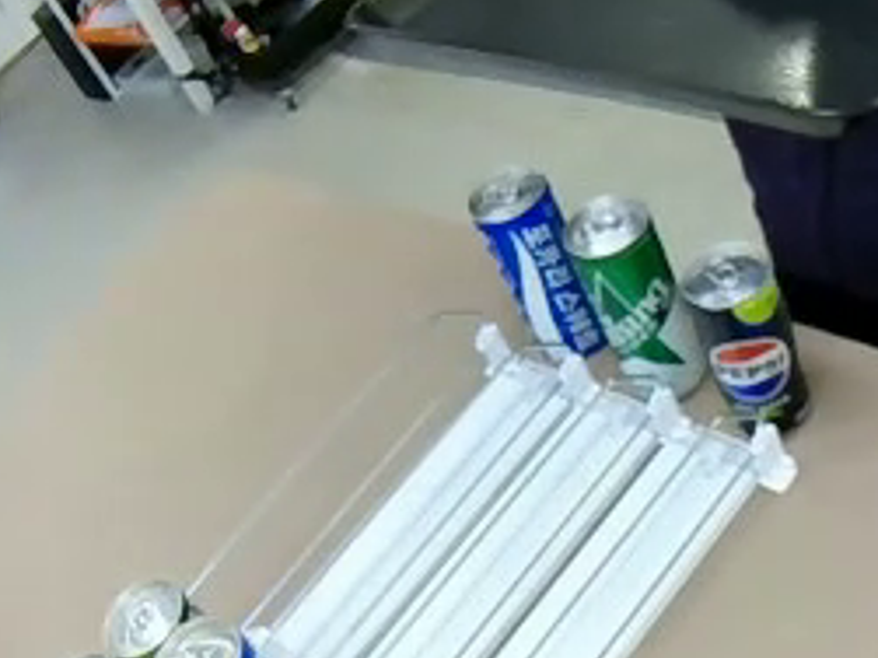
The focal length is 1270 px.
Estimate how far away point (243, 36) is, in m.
2.939
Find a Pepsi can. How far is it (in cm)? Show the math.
Location: (736, 299)
Edges: (709, 353), (788, 326)
Apparent span = √((788 − 709)² + (353 − 326)²) = 83 px
Physical span ≈ 4.7 cm
Depth = focal length × physical span / apparent span = 1270 × 4.7 / 83 = 71.9 cm
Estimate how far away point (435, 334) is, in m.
0.905
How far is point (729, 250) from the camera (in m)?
0.683
